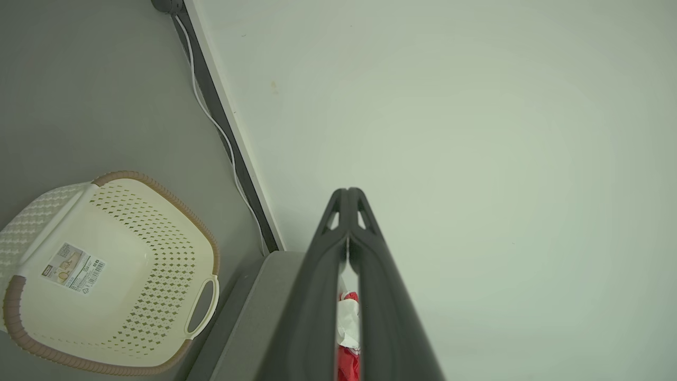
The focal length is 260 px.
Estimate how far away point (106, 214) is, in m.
0.388
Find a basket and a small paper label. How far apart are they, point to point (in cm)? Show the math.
Basket: pixel (109, 253), depth: about 40.5 cm
Small paper label: pixel (74, 269), depth: about 35.5 cm
Offset in the image plane: about 1.7 cm
Depth offset = 40.5 - 35.5 = 5.0 cm
Straight-line distance = sqrt(offset in the image plane^2 + depth offset^2) = sqrt(1.7^2 + 5.0^2) = 5.3 cm
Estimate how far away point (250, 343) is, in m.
0.528
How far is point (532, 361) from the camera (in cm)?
111.7
